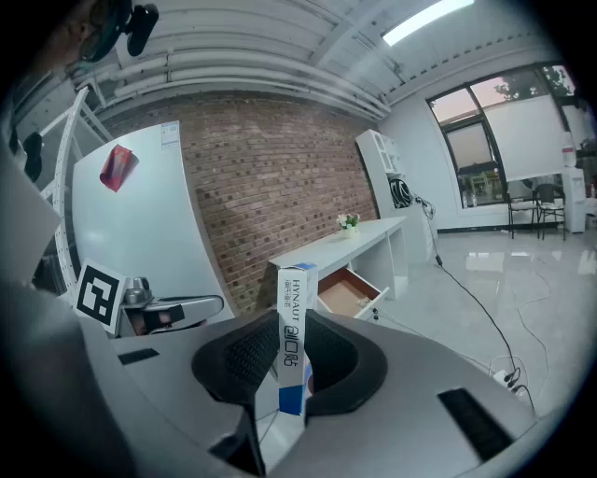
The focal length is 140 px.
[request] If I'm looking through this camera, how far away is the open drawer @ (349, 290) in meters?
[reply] 0.82 meters.
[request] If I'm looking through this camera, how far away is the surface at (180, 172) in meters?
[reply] 0.38 meters.
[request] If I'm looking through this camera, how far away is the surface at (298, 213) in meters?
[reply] 1.30 meters.
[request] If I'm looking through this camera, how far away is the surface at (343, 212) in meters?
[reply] 1.59 meters.
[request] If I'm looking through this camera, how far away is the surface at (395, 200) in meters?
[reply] 1.62 meters.
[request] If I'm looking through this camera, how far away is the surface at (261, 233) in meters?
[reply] 1.13 meters.
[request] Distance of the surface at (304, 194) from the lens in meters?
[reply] 1.34 meters.
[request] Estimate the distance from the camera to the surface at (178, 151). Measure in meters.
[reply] 0.37 meters.
